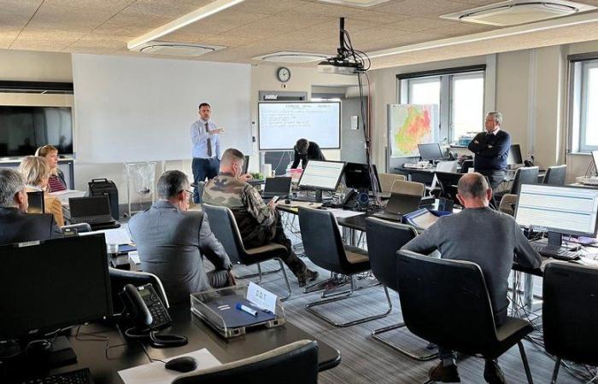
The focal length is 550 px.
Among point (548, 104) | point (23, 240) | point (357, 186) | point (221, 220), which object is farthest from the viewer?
point (548, 104)

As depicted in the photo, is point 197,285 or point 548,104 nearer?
point 197,285

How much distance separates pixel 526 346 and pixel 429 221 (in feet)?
3.48

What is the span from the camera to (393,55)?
26.1 feet

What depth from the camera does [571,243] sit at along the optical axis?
356 cm

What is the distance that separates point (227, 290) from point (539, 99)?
7272 millimetres

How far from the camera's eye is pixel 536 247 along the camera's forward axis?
339 cm

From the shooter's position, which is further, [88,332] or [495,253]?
[495,253]

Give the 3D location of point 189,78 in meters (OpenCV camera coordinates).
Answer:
(-1.78, -1.84, 8.91)

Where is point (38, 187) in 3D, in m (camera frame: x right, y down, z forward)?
(-1.90, -0.03, 4.02)

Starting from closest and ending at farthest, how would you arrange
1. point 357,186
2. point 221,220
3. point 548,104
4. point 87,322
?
point 87,322, point 221,220, point 357,186, point 548,104

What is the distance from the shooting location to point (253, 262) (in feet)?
14.6

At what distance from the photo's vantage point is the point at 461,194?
299 cm

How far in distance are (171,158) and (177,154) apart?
0.39 ft

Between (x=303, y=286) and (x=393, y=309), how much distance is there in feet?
3.09

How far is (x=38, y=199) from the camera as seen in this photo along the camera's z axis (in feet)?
11.5

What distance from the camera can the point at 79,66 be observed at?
7.94m

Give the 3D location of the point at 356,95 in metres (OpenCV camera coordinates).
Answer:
(1.21, -2.03, 11.49)

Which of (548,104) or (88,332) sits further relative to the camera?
(548,104)

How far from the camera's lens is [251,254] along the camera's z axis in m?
4.44

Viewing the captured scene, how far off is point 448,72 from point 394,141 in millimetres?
1583

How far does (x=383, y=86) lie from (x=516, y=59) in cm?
304

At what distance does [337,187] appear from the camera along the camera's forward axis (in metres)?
5.56
